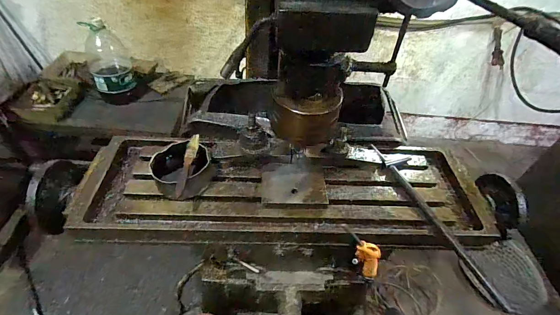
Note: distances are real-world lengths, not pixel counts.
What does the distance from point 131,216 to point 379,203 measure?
486mm

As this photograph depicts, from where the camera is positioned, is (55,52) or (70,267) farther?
(55,52)

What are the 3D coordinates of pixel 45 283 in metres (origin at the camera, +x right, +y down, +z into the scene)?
(-1.004, 0.541, 1.280)

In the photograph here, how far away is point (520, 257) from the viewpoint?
1.495 meters

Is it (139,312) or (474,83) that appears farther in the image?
(474,83)

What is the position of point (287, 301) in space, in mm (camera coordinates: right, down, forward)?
(15, 308, 641)

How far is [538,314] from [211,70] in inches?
80.69

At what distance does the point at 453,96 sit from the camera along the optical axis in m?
1.870

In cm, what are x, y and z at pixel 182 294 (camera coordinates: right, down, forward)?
(-41.5, 58.3, 126.8)

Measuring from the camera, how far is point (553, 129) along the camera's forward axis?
1.947 metres

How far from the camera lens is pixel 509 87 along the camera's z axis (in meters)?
1.792

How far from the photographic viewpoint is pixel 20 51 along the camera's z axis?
1689 mm

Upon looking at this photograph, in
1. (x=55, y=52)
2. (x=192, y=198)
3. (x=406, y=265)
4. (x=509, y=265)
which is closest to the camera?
(x=192, y=198)

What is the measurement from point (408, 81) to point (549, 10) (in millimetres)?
754

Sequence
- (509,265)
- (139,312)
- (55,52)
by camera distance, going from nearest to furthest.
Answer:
(139,312) < (509,265) < (55,52)

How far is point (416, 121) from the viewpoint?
201.9cm

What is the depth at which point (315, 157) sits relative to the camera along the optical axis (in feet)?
2.114

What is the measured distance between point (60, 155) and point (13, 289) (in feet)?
2.059

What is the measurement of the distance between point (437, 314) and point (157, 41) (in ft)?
6.460

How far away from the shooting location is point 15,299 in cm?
122.2

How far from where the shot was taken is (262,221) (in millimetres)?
577

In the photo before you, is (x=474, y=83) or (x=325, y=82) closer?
(x=325, y=82)

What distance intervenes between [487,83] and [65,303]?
244.0 centimetres
